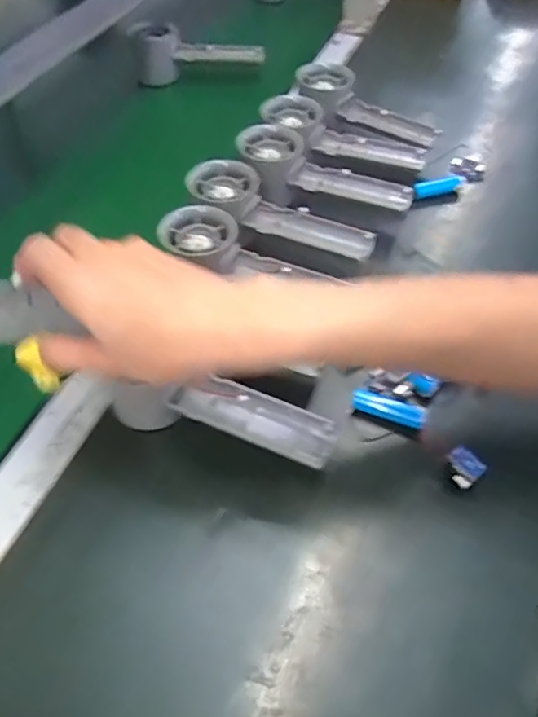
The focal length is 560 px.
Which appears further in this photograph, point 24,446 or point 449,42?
point 449,42

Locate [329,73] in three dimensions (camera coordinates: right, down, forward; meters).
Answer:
(0.062, -0.290, 0.572)

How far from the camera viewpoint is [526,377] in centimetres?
29.5

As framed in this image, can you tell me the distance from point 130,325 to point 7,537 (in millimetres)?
167

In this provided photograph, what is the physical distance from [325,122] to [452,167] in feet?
0.440

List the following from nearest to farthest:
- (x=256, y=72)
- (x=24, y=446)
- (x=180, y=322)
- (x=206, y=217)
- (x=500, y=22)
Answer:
(x=180, y=322)
(x=24, y=446)
(x=206, y=217)
(x=256, y=72)
(x=500, y=22)

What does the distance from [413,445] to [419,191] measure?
0.264m

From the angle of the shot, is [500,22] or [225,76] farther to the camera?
[500,22]

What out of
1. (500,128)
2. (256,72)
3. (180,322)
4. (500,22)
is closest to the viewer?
(180,322)

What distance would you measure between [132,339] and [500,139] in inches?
18.70

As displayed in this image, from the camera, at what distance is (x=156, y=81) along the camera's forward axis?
0.666 m

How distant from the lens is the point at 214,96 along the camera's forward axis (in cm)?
68.2

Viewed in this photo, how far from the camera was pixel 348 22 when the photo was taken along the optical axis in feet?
2.436

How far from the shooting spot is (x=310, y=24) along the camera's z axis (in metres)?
0.815

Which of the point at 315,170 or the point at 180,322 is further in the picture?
the point at 315,170

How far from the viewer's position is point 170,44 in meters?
0.650

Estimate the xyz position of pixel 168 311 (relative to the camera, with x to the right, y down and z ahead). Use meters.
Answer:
(-0.049, -0.023, 0.272)

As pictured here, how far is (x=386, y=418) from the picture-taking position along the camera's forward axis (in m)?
0.385

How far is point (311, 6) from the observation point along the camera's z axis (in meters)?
0.806

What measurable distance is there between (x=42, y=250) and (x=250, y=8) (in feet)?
2.342

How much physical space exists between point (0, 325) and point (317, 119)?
14.02 inches

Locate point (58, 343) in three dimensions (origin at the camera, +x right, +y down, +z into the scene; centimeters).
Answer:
(-11.1, -0.8, 29.5)

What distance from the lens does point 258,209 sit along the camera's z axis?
475mm
